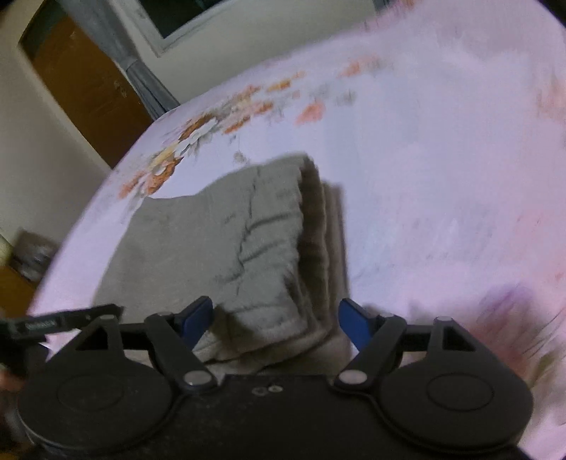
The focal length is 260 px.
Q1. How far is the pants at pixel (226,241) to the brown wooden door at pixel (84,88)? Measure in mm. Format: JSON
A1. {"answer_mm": 2598}

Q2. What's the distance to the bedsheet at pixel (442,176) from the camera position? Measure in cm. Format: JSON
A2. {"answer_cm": 19.8}

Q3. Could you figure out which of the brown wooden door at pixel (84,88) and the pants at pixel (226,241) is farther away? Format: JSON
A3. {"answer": "brown wooden door"}

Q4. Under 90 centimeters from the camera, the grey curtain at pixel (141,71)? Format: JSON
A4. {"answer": false}

